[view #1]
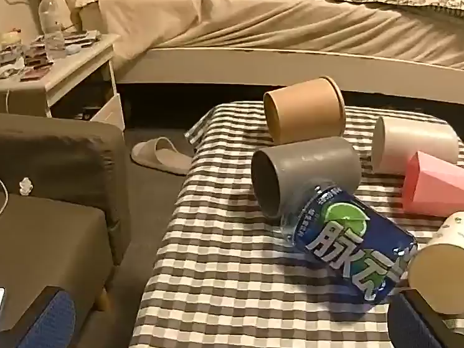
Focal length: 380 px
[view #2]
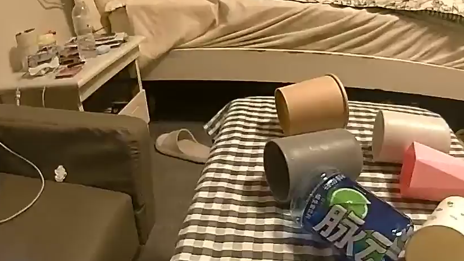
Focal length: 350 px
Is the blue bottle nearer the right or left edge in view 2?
right
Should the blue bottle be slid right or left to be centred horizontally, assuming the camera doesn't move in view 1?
left
